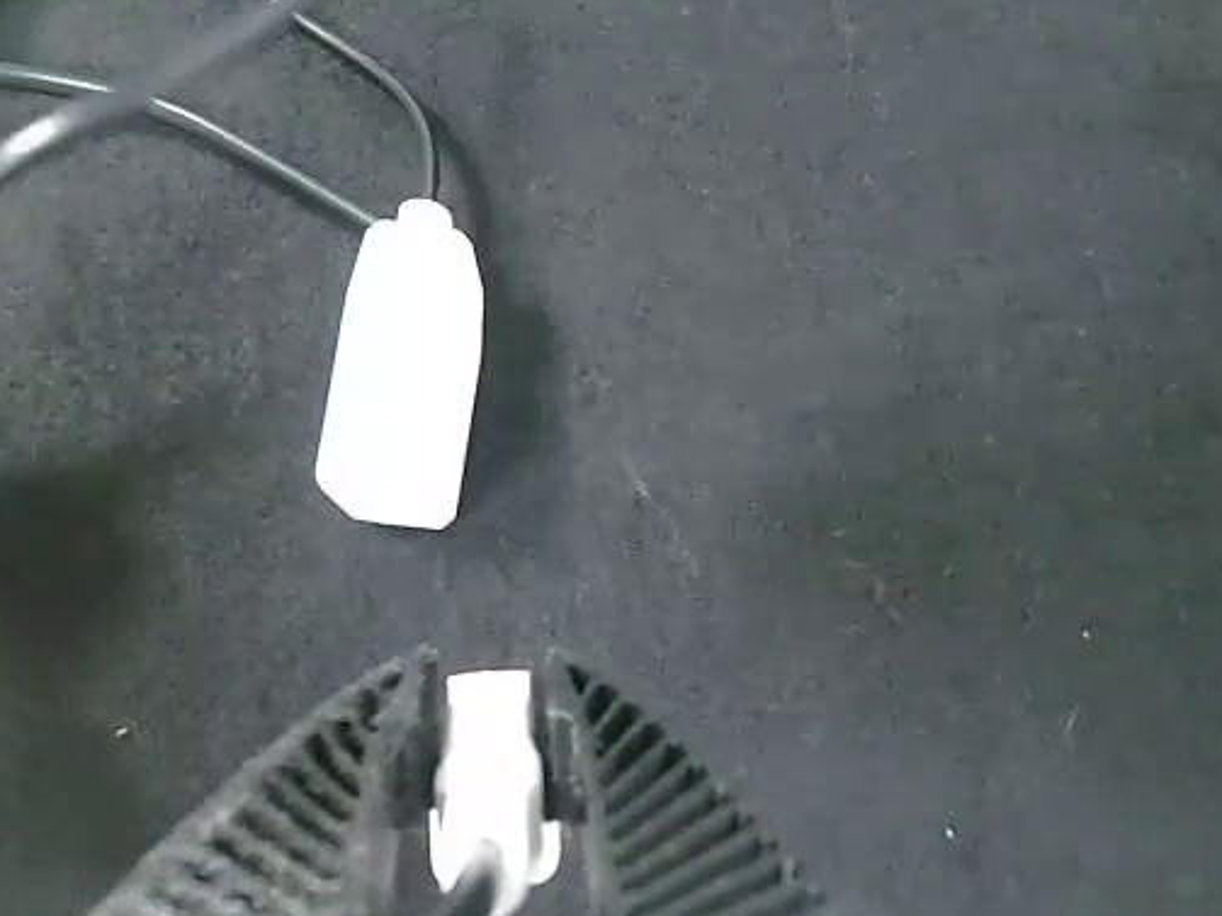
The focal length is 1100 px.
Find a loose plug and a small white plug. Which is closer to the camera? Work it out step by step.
Loose plug: at (404, 394), depth ≈ 19.3 cm
Small white plug: at (487, 805), depth ≈ 11.6 cm
Depths: 11.6 < 19.3
Answer: small white plug
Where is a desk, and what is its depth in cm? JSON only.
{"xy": [963, 343], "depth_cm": 19.8}
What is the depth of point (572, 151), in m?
0.212
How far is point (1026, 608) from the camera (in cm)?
19.2
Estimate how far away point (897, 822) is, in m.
0.191
